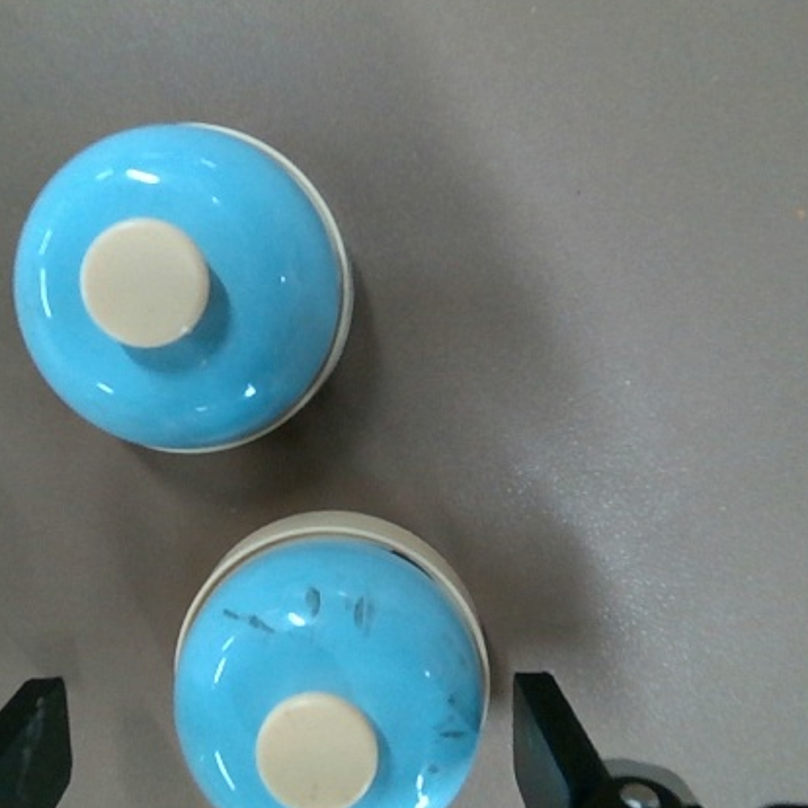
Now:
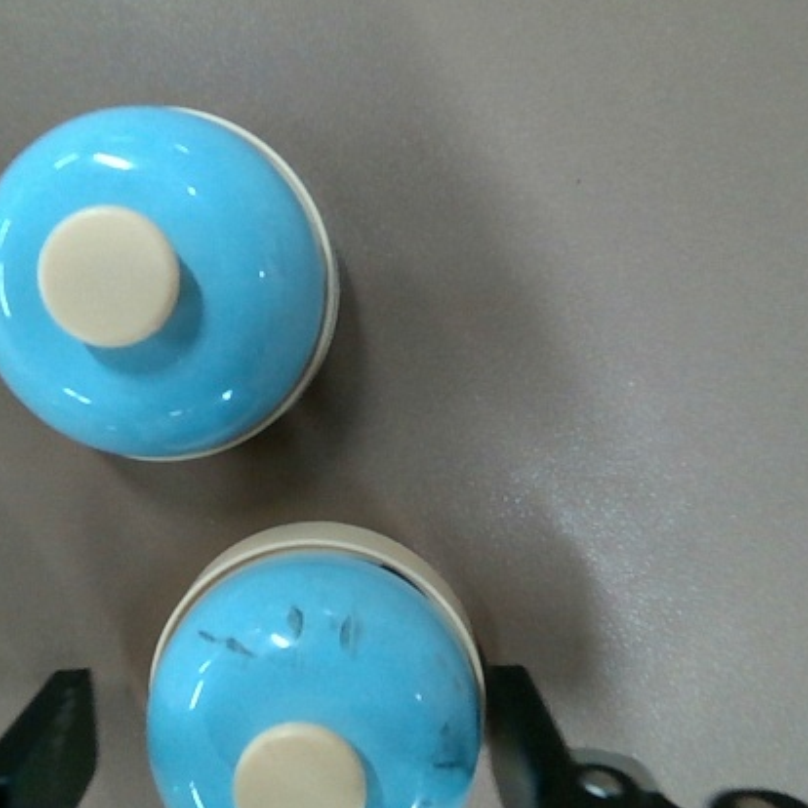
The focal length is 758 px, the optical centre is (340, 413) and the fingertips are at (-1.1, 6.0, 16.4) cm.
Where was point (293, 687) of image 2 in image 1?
[311, 661]
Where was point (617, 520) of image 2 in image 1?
[614, 510]
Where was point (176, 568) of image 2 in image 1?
[200, 553]
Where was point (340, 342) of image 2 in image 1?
[354, 342]
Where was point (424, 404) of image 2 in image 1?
[432, 401]
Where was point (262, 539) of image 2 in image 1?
[281, 526]
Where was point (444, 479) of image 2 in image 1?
[450, 470]
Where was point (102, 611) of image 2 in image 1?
[129, 592]
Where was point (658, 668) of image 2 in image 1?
[652, 650]
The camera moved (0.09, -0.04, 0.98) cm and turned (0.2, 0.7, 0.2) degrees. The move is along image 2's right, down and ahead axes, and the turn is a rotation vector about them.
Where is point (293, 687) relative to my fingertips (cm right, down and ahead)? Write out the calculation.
In image 1: (311, 661)
Lens distortion: small
Without the rotation = (311, 661) rotated by (-0.2, -0.7, -0.2) degrees = (303, 664)
Shift in y = 664 - 687 = -23 px
Pixels from centre = 664 - 413 = 251 px
Depth = (focal length * move down - pixels from centre * move ahead) / shift = (758 * (-0.04) - 251 * 0.98) / (-23) = (-30.32 - 245.98) / (-23) = -276.3 / (-23) = 12.0 cm
Right of the camera = (x - centre x) * depth / focal length = (293 - 340) * 12.0 / 758 = -0.7 cm
Down from the camera = (y - centre y) * depth / focal length = (687 - 413) * 12.0 / 758 = 4.3 cm
From the fingertips = (right, down, depth) - fingertips = (-0.7, 4.3, 12.0) - (-1.1, 6.0, 16.4) = (0.4, -1.7, -4.4) cm
Would closing now pinch that exact spot? no
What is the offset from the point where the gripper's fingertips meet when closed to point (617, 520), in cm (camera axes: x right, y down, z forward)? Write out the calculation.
In image 1: (614, 510)
Lens distortion: small
Without the rotation = (614, 510) rotated by (-0.2, -0.7, -0.2) degrees = (604, 511)
Shift in x = 604 - 617 = -13 px
Pixels from centre = 604 - 340 = 264 px
Depth = (focal length * move right - pixels from centre * move ahead) / shift = (758 * 0.09 - 264 * 0.98) / (-13) = (68.22 - 258.72) / (-13) = -190.5 / (-13) = 14.7 cm
Right of the camera = (x - centre x) * depth / focal length = (617 - 340) * 14.7 / 758 = 5.4 cm
Down from the camera = (y - centre y) * depth / focal length = (520 - 413) * 14.7 / 758 = 2.1 cm
From the fingertips = (right, down, depth) - fingertips = (5.4, 2.1, 14.7) - (-1.1, 6.0, 16.4) = (6.5, -3.9, -1.7) cm
Would closing now pinch that exact spot? no
